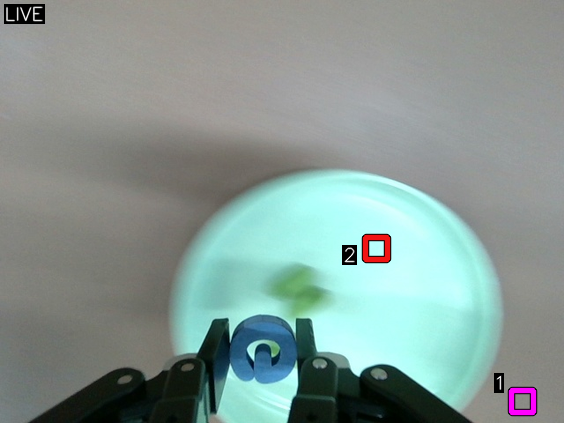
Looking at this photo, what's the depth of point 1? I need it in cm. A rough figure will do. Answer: about 25 centimeters
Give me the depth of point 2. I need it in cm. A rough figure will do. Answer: about 22 centimeters
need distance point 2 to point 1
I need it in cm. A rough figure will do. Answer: about 16 centimeters
